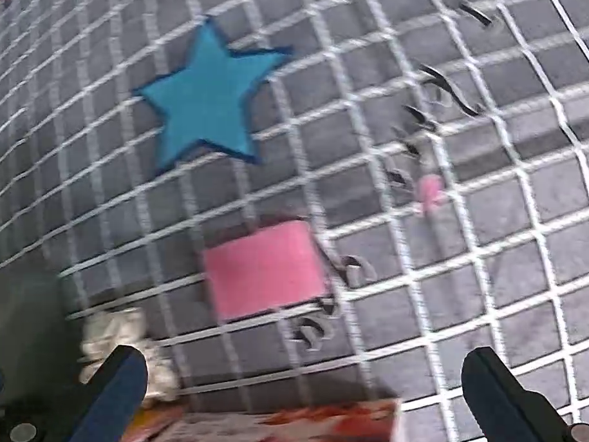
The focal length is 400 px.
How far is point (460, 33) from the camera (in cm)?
21.9
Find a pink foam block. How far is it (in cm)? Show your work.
Location: (272, 269)
Edges: (254, 233), (274, 308)
Size in the image = sqrt((274 - 254)^2 + (308 - 233)^2) = 78 px
Actual size ≈ 4.5 cm
Distance = focal length * actual size / size in the image = 400 * 4.5 / 78 = 23.1 cm
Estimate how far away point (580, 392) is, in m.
0.190
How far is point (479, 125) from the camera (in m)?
0.215
